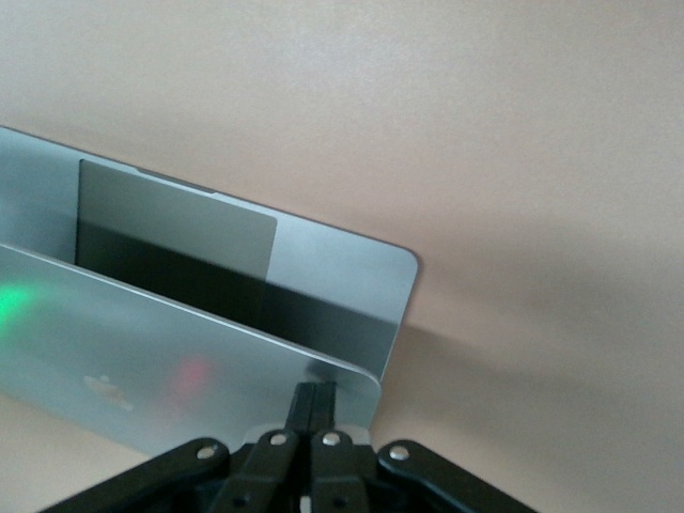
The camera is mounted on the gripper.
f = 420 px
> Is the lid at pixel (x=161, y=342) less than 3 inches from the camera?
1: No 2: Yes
1
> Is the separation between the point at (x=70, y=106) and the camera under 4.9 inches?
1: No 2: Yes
1
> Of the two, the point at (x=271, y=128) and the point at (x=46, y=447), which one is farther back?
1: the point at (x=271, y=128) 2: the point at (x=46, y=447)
2
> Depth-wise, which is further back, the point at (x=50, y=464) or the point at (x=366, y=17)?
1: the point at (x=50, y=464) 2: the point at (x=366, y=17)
1
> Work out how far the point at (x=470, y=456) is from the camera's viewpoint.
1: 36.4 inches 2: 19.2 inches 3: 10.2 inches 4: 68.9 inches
3
